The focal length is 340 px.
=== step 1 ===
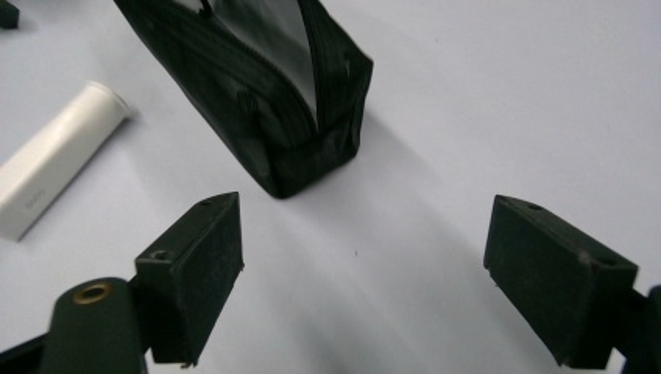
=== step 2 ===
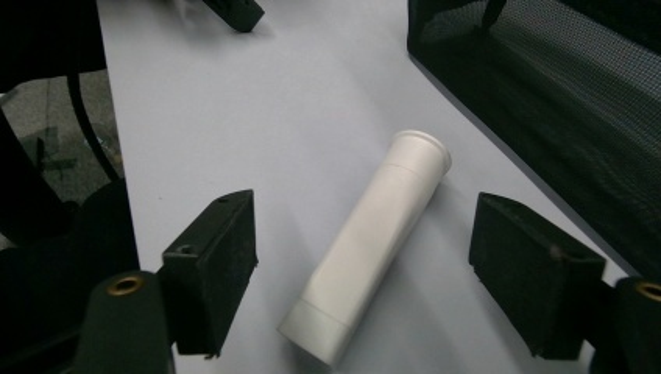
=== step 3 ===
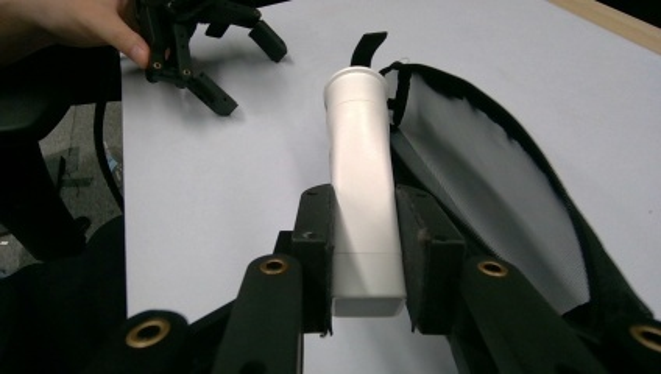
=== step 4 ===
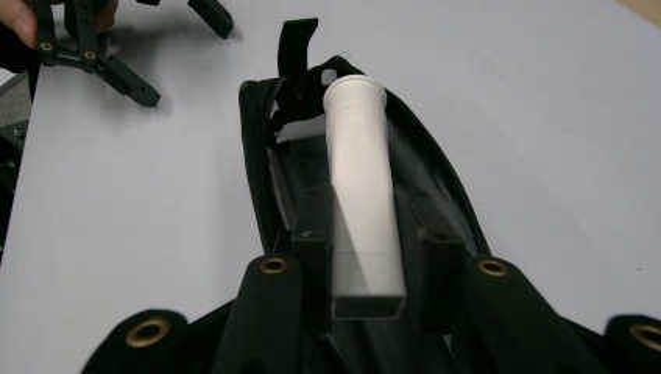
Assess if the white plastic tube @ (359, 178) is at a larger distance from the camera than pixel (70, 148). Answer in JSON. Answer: {"result": false}
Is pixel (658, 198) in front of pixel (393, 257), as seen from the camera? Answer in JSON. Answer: {"result": false}
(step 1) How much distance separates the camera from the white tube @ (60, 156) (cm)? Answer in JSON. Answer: {"result_cm": 17.1}
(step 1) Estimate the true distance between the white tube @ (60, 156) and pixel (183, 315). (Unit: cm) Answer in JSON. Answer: {"result_cm": 15.6}
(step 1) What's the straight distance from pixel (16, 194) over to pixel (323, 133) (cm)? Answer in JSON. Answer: {"result_cm": 14.6}
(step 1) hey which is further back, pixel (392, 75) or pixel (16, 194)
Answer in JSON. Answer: {"result": "pixel (392, 75)"}
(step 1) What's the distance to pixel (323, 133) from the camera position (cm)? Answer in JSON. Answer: {"result_cm": 14.7}
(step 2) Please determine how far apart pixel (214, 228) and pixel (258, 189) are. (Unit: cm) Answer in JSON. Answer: {"result_cm": 8.3}
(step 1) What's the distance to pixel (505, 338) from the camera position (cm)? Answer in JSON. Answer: {"result_cm": 13.7}
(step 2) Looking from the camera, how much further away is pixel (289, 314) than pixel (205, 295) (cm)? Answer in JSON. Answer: {"result_cm": 3.8}
